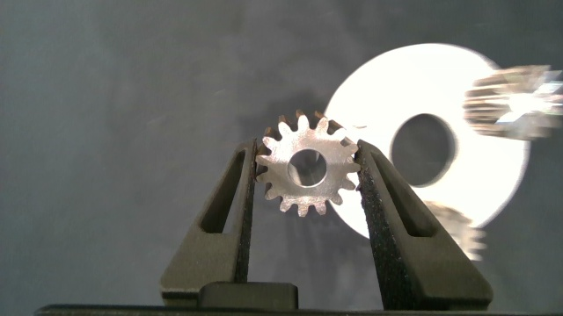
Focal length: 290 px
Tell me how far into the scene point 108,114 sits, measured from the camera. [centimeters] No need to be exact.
The depth is 19 cm.
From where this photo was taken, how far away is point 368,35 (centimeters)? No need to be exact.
Point 368,35 sits about 19 cm away.
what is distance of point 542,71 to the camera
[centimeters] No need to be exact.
Approximately 15 cm.
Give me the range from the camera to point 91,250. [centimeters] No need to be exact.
20 cm from the camera.
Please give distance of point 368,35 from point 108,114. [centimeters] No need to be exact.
Best guess: 18 cm.
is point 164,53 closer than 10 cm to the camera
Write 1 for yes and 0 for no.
0
